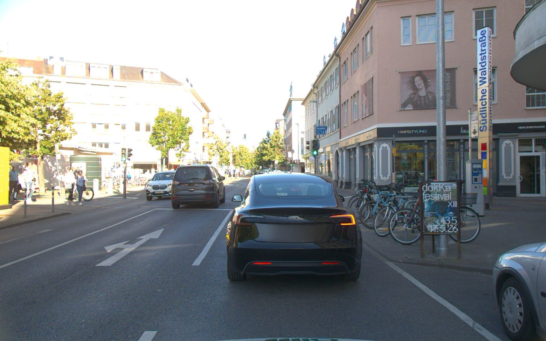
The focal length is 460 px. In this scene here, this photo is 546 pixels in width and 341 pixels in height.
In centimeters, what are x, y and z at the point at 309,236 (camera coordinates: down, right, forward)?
(80, 39, 560)

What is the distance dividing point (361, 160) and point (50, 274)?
26690 millimetres

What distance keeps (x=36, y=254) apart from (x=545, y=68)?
11635 millimetres

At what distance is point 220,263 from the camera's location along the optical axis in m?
7.56

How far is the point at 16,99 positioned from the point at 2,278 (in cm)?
1709

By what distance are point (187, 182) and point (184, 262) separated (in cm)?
1011

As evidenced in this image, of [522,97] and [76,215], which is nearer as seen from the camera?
[76,215]

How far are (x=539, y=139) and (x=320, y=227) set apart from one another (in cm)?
2438

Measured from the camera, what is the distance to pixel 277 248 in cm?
549

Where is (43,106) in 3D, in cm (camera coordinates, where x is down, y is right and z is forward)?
(-420, -1697, 3327)

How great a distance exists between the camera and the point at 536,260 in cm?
397

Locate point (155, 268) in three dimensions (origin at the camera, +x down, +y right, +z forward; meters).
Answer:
(1.51, -1.91, 7.22)

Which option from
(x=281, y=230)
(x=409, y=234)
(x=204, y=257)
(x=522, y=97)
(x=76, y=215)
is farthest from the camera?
(x=522, y=97)

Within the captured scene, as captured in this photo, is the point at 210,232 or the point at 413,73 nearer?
the point at 210,232

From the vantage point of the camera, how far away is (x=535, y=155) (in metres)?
25.3

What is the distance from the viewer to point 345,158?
121 ft

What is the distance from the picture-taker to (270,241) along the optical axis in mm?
5525

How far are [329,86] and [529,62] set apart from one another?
35738 millimetres

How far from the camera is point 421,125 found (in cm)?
2595

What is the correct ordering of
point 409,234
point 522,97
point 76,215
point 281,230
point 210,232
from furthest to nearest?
point 522,97
point 76,215
point 210,232
point 409,234
point 281,230

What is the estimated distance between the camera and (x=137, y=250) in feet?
28.9

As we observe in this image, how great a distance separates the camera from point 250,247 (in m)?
5.56

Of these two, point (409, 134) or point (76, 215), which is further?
point (409, 134)
